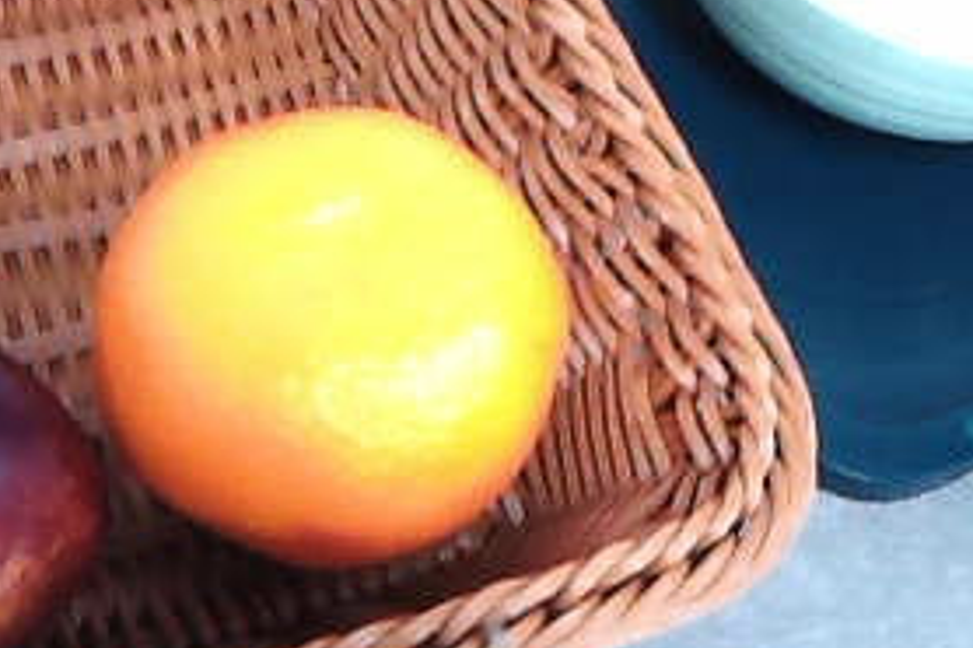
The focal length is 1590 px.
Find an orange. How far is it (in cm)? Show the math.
Location: (330, 302)
Endpoints: (121, 228), (538, 436)
Span in pixels = √((538 − 121)² + (436 − 228)²) = 466 px
Actual span ≈ 7.4 cm
Depth = focal length × actual span / span in pixels = 1590 × 7.4 / 466 = 25.2 cm
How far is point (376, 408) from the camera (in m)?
0.236
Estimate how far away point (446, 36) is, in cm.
30.8
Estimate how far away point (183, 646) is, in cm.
27.0
